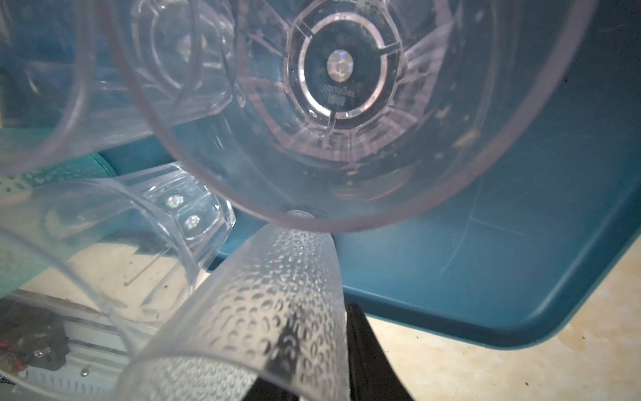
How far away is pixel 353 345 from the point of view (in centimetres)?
7.4

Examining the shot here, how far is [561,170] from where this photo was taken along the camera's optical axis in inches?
5.06

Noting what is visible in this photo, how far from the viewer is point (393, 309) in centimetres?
16.9

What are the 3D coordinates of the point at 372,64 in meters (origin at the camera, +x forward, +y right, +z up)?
(0.121, 0.027, 0.066)

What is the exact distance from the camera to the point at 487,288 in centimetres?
15.8

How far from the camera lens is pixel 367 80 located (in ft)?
0.41

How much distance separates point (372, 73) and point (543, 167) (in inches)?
4.35

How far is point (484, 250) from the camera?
14.9 cm

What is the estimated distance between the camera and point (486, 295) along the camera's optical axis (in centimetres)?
16.0

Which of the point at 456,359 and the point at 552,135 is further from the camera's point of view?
the point at 456,359

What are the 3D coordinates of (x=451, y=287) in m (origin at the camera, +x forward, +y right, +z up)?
(0.161, 0.093, -0.060)

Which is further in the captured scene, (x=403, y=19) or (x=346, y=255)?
(x=346, y=255)

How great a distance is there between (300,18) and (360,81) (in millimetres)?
43

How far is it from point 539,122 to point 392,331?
6.52 inches

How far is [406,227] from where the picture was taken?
14.9cm

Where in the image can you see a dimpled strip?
(277,295)

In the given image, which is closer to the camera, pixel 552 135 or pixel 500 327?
pixel 552 135

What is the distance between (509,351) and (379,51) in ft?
0.75
